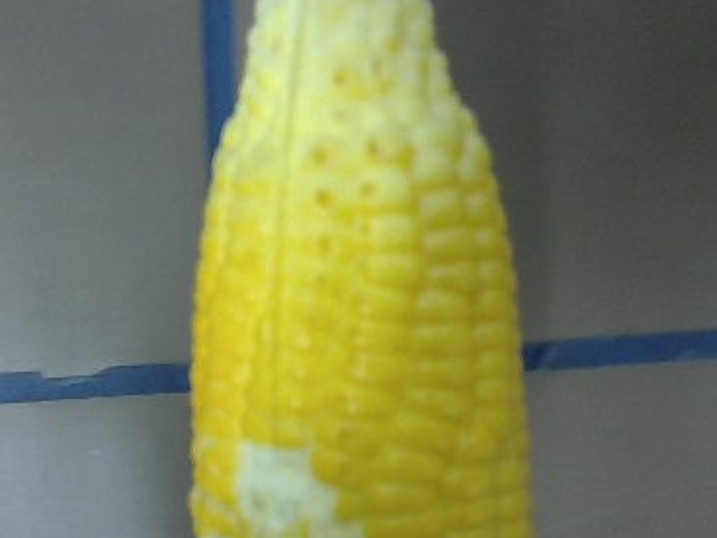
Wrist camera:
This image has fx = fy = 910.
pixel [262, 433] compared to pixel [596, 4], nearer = Pixel [262, 433].
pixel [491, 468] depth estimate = 4.7 inches.
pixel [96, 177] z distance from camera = 12.1 inches.
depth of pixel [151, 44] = 12.0 inches.
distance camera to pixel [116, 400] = 12.3 inches.
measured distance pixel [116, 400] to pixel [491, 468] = 8.7 inches.
